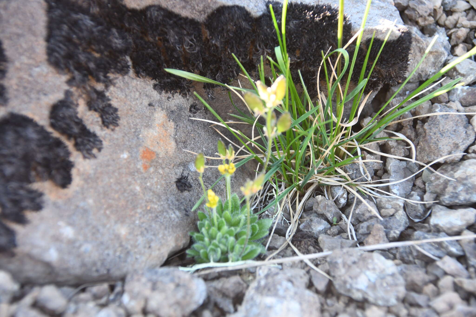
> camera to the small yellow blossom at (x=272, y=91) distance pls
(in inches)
4.6
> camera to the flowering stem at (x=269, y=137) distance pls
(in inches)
4.6
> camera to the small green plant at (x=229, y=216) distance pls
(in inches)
5.8
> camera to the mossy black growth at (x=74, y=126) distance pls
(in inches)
5.3
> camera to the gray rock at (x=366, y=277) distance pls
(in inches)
5.0
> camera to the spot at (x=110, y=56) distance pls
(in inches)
5.8
